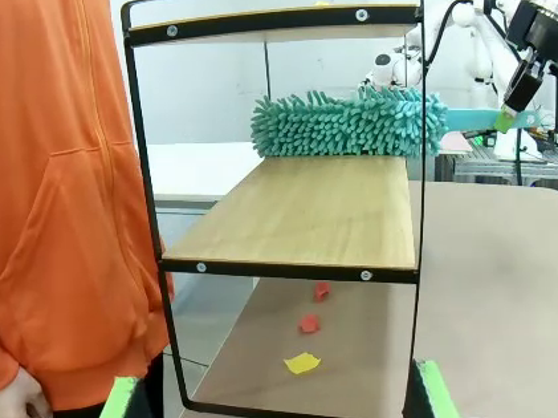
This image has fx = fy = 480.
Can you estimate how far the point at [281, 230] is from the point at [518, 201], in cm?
73.7 cm

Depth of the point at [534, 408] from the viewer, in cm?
38.8 cm

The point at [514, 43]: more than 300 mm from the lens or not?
yes

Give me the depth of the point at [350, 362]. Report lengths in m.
0.487 m

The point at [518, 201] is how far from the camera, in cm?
94.2 cm

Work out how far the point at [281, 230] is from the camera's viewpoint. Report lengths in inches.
16.3 in

